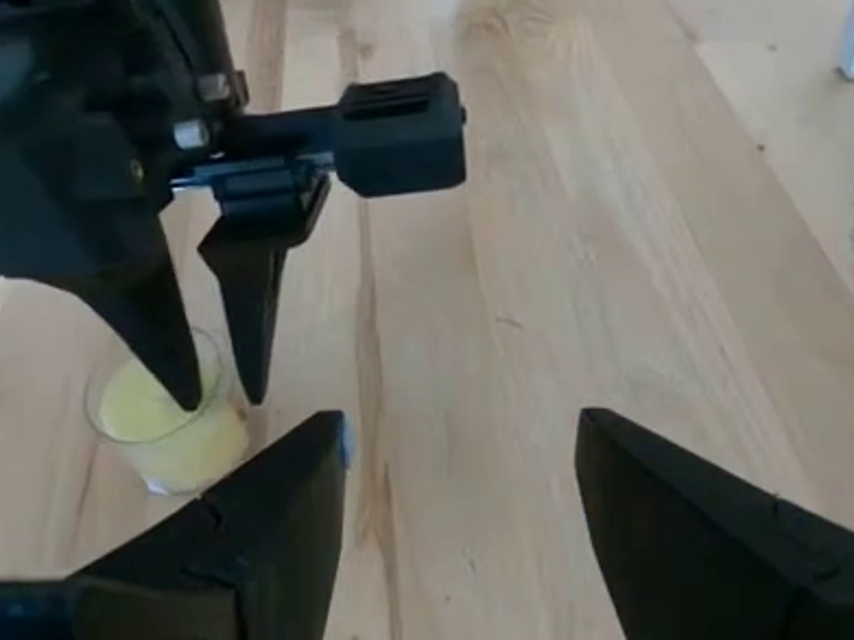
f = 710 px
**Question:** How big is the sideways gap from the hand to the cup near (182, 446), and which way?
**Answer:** 8.7 centimeters left.

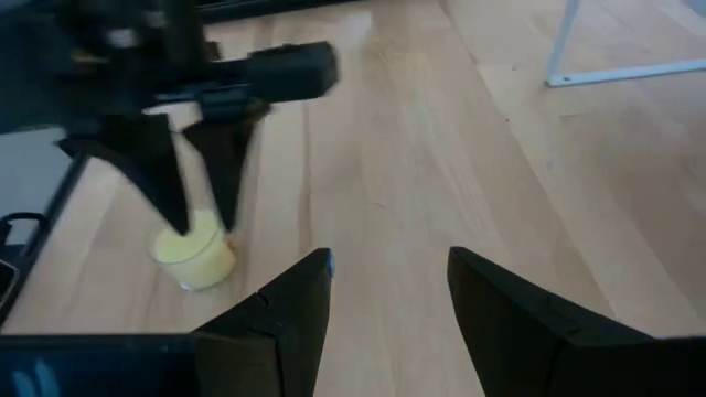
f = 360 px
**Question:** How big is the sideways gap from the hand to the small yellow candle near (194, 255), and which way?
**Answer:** 11.9 centimeters left.

